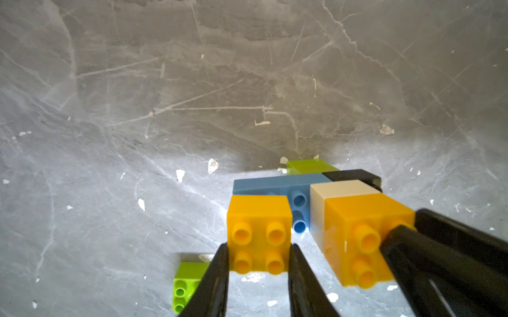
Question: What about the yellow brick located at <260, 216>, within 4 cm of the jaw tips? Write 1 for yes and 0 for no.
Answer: 1

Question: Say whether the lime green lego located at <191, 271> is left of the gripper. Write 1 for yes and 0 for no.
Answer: 1

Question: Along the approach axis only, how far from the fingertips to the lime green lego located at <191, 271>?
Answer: ~3.9 cm

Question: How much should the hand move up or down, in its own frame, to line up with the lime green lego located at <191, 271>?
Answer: Down 7.8 cm

